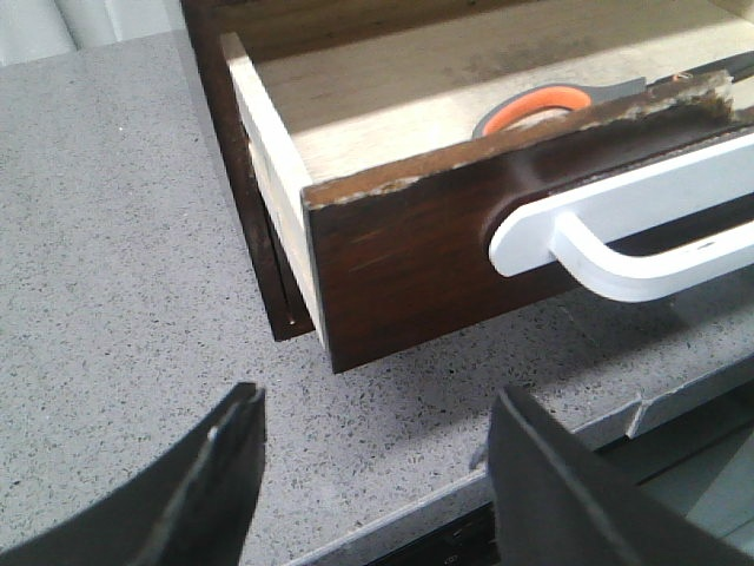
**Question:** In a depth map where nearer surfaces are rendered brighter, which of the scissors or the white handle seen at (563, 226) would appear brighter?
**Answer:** the white handle

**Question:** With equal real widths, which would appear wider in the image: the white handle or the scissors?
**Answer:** the white handle

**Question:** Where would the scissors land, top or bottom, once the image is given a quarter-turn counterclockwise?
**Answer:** top

